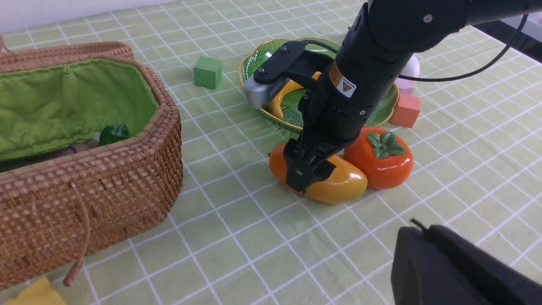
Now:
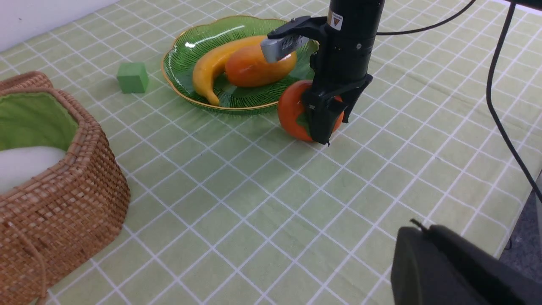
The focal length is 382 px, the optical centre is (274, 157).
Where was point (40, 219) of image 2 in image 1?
[100, 188]
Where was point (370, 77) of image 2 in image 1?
moved
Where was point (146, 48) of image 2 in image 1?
[224, 47]
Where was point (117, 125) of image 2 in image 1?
[183, 114]
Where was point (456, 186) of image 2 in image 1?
[513, 268]
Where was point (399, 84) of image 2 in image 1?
[469, 146]
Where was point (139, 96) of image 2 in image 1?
[208, 92]
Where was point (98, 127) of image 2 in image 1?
[176, 113]
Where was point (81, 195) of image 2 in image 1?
[145, 174]
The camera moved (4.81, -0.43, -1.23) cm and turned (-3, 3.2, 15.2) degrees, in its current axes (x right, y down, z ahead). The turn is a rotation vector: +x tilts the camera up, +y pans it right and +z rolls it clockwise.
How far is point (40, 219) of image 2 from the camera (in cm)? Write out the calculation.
Same point in image 1: (100, 188)
Lens distortion: small
With the camera's turn undone = (100, 188) rotated by (3, -3.2, -15.2) degrees = (87, 217)
Parallax in x = 87 - 40 = 47 px
Pixels from centre = 87 - 274 = -187 px
Depth = (focal length * move right - pixels from centre * move ahead) / parallax = (382 * 4.81 - (-187) * (-1.23)) / 47 = (1837.42 - 230.01) / 47 = 1607.41 / 47 = 34.2 cm
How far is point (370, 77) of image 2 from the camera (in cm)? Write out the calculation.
Same point in image 1: it moved, so can't triangulate
Depth by eye: about 45.8 cm
